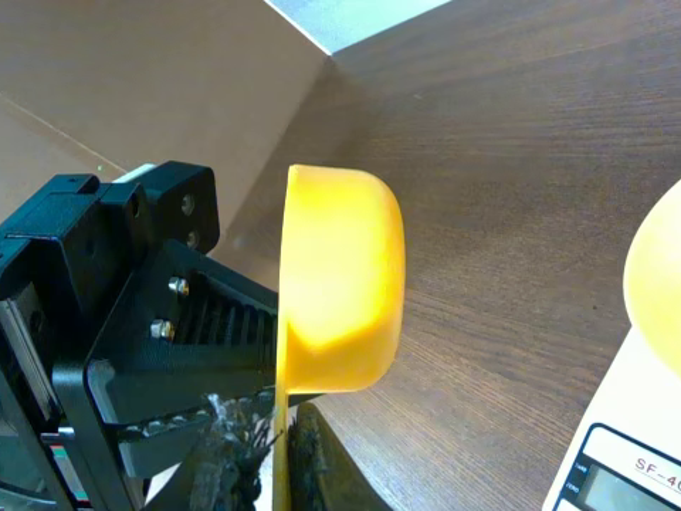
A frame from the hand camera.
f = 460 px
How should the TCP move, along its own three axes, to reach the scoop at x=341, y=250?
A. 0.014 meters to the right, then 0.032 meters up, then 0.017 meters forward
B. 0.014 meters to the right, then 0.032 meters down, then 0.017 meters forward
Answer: A
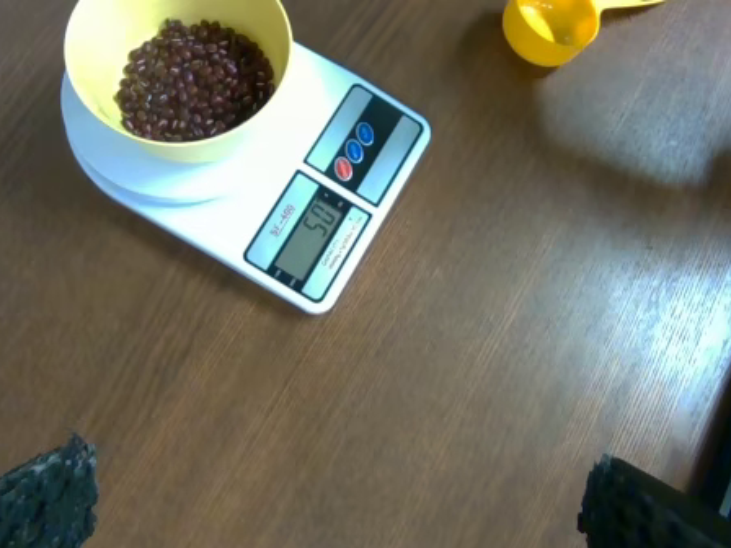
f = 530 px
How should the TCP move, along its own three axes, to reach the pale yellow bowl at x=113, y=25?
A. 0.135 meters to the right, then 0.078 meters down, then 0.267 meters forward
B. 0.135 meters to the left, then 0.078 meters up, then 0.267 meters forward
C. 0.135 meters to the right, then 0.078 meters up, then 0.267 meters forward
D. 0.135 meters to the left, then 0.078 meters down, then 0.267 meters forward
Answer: B
